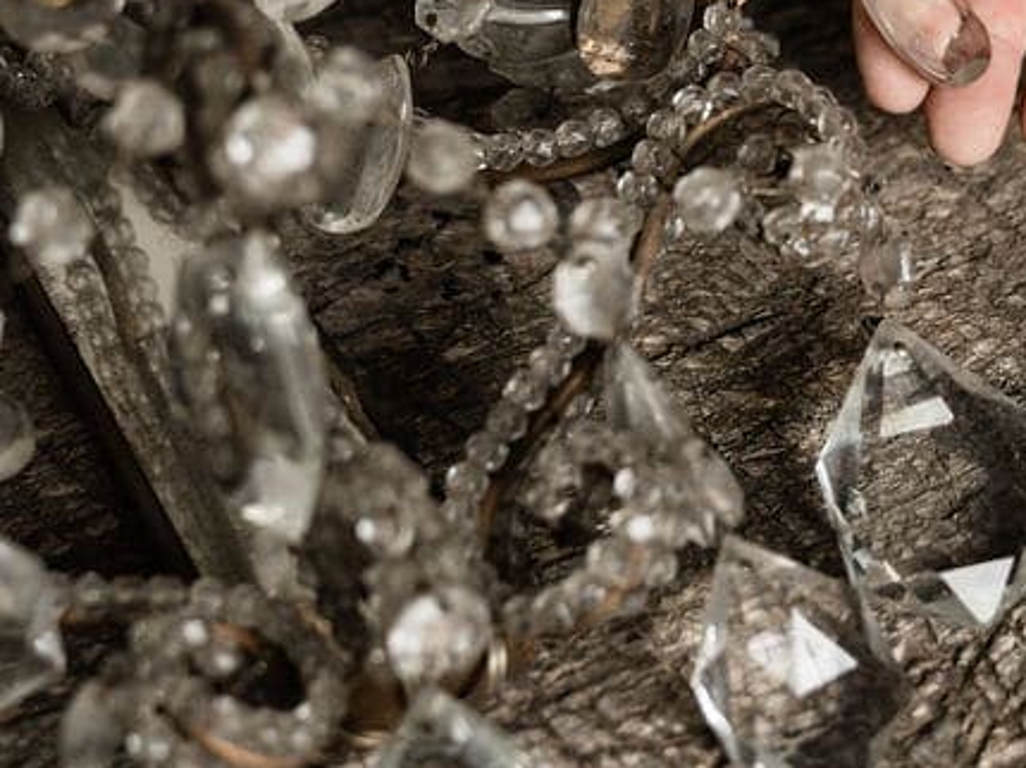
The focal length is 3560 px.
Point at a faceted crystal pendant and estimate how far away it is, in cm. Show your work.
Pixel: (938, 485)
Edge pixels: (872, 339), (998, 616)
Apparent size = √((998 - 872)² + (616 - 339)²) = 304 px
Actual size ≈ 5.7 cm
Distance = focal length × actual size / apparent size = 3560 × 5.7 / 304 = 66.8 cm
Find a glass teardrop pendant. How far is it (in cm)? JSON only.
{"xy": [917, 15], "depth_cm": 71.2}
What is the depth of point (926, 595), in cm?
65.7
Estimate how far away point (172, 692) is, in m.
0.603
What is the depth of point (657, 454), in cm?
62.5
